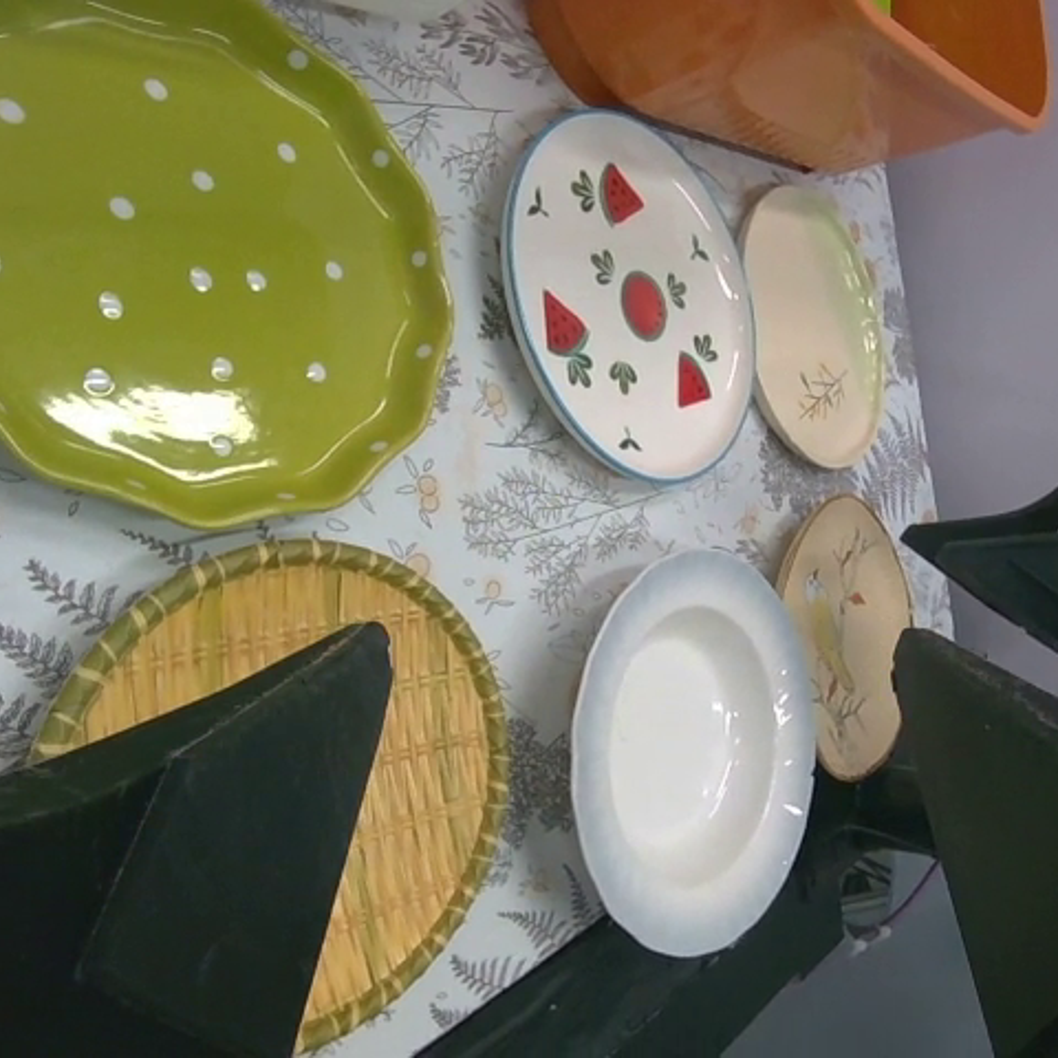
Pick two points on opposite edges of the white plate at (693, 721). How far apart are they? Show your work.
True span ≈ 20.3 cm
Edges: (693, 552), (693, 955)
Span in the image = 955 − 552 = 403 px
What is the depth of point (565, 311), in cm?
44.6
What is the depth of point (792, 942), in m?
0.573
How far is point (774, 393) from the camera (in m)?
0.599
